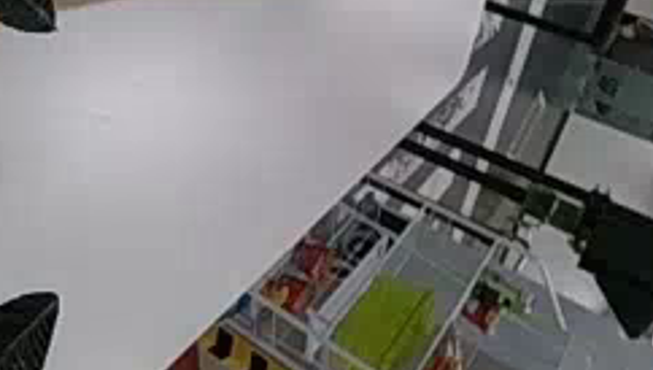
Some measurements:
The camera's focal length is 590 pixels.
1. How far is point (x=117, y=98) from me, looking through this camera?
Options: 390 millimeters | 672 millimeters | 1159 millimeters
390 millimeters
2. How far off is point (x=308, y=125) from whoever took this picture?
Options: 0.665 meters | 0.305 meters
0.665 meters
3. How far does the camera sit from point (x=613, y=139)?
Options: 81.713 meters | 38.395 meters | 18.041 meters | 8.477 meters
8.477 meters
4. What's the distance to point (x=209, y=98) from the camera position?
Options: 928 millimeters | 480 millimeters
480 millimeters
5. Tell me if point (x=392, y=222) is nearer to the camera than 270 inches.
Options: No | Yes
Yes
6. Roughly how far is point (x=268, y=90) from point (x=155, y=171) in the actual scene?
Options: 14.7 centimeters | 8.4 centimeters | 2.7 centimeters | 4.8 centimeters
14.7 centimeters
